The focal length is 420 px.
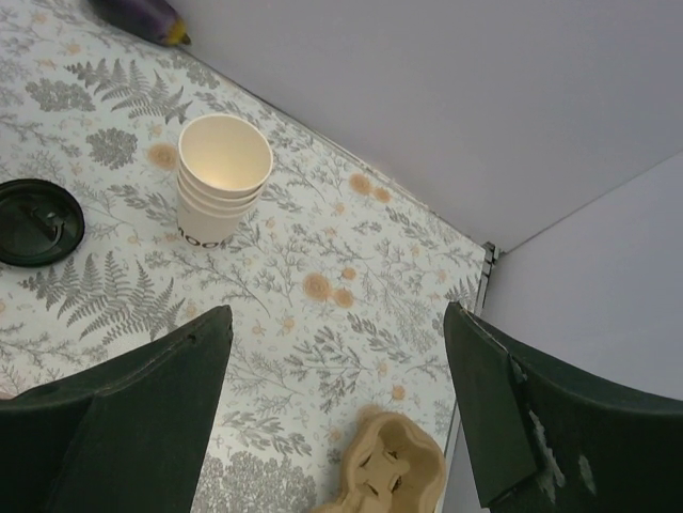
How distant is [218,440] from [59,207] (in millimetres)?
299

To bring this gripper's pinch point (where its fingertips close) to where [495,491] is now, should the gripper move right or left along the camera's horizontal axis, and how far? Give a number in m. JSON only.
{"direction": "right", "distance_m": 0.039}

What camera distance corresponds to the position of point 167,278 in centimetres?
48.1

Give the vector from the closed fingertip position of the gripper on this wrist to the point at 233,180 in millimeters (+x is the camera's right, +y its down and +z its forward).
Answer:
(-102, -96, 249)

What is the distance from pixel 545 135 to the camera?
1.865 feet

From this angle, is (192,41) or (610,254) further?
(192,41)

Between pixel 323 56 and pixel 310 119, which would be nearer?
pixel 323 56

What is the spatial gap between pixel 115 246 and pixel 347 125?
0.384m

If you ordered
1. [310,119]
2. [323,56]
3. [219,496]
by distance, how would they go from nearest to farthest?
[219,496] → [323,56] → [310,119]

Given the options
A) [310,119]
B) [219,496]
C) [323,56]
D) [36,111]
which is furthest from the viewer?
[310,119]

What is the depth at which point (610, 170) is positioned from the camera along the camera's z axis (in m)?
0.573

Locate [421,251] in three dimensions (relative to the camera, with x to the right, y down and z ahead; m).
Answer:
(0.126, -0.015, 0.667)

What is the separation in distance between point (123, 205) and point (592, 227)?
0.622m

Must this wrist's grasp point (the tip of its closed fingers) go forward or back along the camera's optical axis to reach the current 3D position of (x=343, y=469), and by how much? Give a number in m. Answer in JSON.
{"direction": "forward", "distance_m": 0.275}

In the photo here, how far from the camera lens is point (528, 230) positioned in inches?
27.60

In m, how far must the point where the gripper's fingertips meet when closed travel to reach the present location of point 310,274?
0.418

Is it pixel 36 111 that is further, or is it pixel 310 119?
pixel 310 119

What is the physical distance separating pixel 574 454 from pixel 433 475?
43.7 cm

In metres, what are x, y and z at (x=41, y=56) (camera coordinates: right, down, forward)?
(-0.384, -0.261, 0.529)

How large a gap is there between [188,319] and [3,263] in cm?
18.3

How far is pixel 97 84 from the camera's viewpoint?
54.6 cm

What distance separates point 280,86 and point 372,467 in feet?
1.805

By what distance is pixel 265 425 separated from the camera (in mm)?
460

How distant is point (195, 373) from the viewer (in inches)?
4.46

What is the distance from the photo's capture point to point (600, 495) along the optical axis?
2.50 inches

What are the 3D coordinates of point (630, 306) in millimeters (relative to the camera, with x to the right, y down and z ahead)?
(325, 51, 468)

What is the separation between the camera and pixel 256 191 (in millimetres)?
408
